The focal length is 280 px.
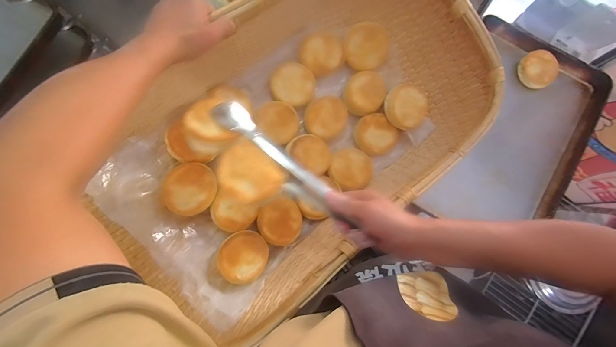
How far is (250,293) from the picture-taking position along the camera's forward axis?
535mm

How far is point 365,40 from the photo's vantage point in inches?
24.77

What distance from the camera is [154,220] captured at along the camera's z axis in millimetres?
512

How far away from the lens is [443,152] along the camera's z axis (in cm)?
60.1

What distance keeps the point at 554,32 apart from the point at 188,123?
1.064 m

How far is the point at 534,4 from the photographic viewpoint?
79.7 centimetres

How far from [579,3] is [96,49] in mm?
1365

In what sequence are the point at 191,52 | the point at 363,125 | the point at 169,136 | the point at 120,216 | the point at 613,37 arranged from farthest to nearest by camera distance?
the point at 613,37
the point at 363,125
the point at 169,136
the point at 120,216
the point at 191,52

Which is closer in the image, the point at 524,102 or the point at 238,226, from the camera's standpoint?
the point at 238,226

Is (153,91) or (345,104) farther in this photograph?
(345,104)

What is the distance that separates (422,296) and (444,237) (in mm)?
77

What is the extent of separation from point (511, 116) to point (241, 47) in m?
0.784

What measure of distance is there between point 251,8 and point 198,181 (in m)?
0.323

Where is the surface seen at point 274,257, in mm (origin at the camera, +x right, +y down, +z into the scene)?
(-72, 180, 589)

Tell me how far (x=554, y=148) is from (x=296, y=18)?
2.603 ft

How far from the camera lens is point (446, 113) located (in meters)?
0.647

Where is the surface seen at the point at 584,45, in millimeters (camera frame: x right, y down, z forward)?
(803, -372, 799)

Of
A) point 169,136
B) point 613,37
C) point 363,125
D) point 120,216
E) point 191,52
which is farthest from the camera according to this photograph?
point 613,37

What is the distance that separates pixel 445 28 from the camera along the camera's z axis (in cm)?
57.8

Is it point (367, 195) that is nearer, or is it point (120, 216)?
point (367, 195)

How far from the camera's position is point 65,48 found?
738 millimetres

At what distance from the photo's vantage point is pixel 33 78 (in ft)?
2.190

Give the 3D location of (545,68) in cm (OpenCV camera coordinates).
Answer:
(65.7, -29.0, 76.2)
